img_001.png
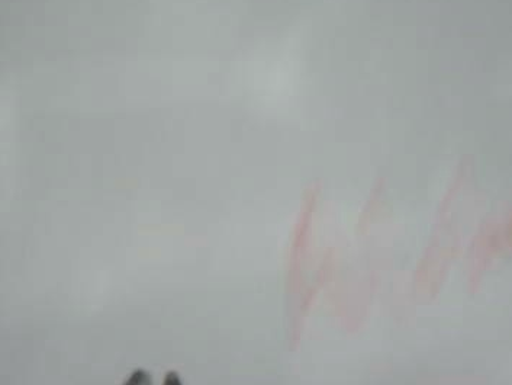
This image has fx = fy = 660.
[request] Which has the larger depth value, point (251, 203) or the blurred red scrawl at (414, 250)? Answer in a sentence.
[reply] The blurred red scrawl at (414, 250) is farther.
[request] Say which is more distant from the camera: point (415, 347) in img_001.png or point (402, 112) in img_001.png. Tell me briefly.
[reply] Looks like point (415, 347) in img_001.png.
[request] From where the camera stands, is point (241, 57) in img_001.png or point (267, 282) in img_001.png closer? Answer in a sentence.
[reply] The nearer one is point (241, 57) in img_001.png.
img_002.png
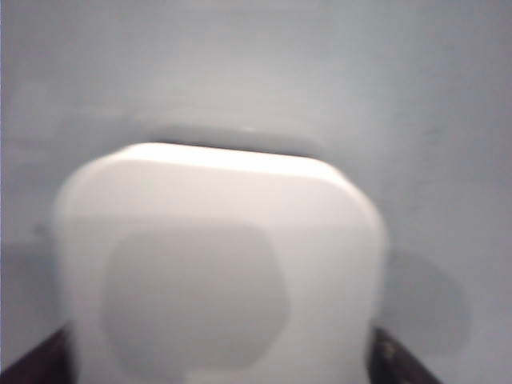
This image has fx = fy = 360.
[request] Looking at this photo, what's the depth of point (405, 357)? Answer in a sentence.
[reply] The camera is 8.6cm from point (405, 357).
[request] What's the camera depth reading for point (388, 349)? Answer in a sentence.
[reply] It's about 9.0cm away.
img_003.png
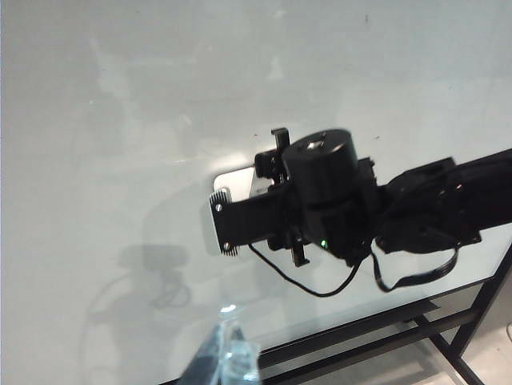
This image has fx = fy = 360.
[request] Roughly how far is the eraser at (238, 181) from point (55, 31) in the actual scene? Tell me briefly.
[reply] Straight line: 27.3cm.
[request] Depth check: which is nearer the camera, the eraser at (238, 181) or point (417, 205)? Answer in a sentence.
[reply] Point (417, 205) is in front.
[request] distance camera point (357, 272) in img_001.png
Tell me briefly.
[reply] 38.4cm from the camera.
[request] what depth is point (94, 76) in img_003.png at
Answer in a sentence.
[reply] I'd say 38.6cm.
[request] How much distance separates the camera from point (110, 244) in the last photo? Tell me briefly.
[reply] Somewhere near 50.2cm.
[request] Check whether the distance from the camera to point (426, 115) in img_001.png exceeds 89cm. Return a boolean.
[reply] false
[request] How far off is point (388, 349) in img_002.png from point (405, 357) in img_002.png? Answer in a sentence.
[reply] They're about 0.5cm apart.
